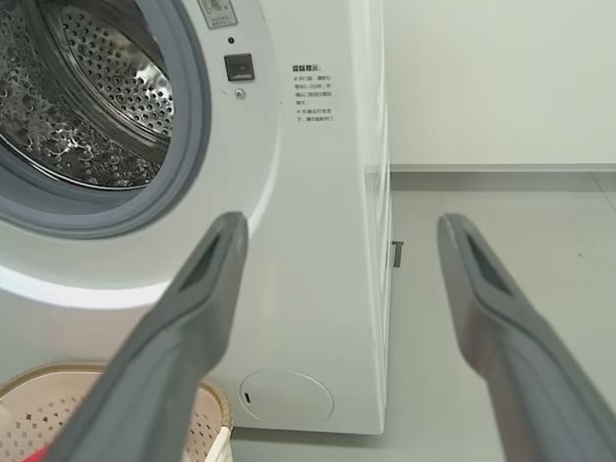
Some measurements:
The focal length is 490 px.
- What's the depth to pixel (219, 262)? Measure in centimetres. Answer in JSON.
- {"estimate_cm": 8.8}
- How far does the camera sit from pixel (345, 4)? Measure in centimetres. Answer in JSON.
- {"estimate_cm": 31.0}
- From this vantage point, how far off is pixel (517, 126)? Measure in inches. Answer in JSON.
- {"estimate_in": 37.2}
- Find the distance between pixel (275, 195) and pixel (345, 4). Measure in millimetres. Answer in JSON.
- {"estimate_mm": 162}
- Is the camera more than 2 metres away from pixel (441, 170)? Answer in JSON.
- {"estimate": false}
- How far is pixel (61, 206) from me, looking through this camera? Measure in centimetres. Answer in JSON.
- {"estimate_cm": 50.6}
